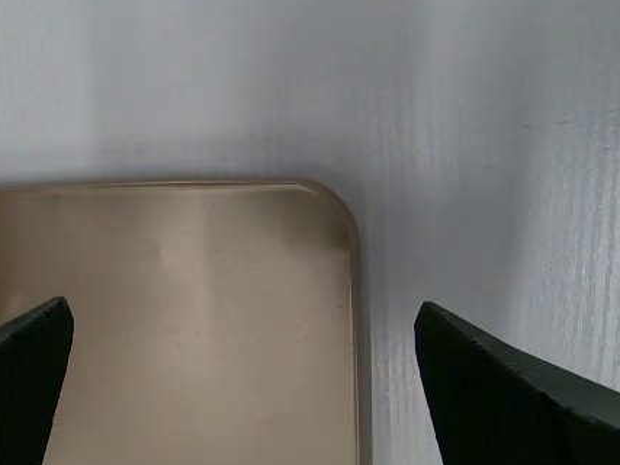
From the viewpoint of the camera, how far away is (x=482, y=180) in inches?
7.22

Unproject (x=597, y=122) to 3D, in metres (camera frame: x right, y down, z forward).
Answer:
(0.082, -0.031, 0.173)

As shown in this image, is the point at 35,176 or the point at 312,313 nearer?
the point at 312,313

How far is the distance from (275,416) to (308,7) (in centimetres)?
14.7

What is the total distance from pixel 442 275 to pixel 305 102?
73mm

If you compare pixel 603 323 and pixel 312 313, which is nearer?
pixel 603 323

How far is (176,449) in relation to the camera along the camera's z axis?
23.1 centimetres

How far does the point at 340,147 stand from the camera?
0.194m

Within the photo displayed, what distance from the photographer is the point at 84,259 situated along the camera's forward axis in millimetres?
230

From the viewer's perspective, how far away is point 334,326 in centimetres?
20.4

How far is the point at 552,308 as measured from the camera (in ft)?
0.601

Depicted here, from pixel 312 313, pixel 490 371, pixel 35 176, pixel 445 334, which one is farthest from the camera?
pixel 35 176

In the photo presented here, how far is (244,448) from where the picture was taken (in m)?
0.222

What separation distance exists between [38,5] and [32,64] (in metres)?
0.023

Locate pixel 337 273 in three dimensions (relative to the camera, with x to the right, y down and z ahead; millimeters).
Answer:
(9, 15, 201)

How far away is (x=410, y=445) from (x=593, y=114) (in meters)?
0.122

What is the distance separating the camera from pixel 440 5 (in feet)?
0.588

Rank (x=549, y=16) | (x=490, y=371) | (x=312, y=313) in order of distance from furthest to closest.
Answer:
(x=312, y=313) > (x=549, y=16) > (x=490, y=371)

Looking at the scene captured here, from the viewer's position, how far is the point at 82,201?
22.6cm

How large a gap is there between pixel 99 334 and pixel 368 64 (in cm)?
15.3

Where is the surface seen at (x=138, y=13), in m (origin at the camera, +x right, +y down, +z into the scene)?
(-0.064, -0.081, 0.207)

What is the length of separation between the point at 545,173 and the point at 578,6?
0.047 m

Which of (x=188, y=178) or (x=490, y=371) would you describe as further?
(x=188, y=178)
